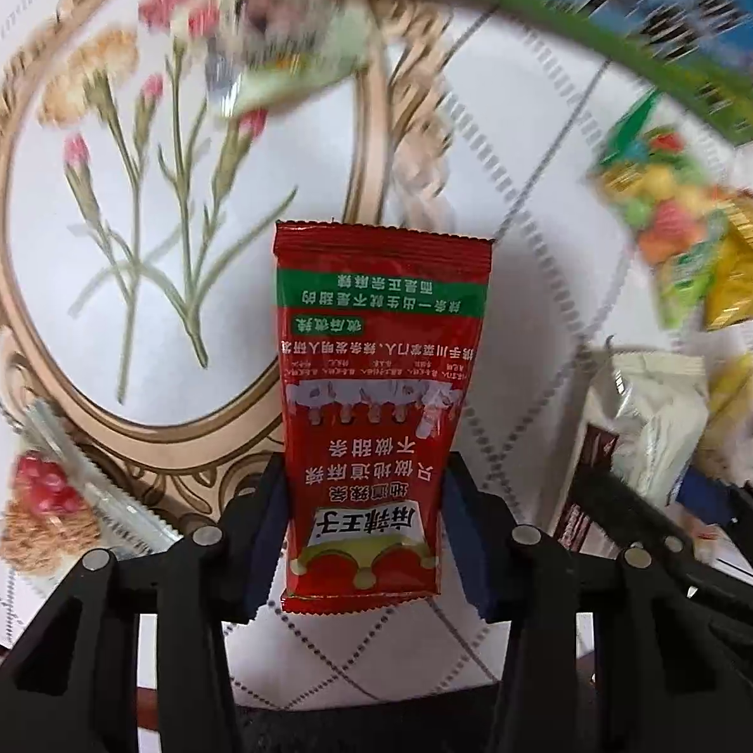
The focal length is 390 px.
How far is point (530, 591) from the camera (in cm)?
6.0
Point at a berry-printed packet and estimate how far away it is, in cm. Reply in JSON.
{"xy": [51, 506], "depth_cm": 11.2}
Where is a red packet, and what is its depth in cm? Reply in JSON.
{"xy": [377, 399], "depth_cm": 10.1}
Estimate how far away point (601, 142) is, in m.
0.130
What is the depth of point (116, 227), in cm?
11.2
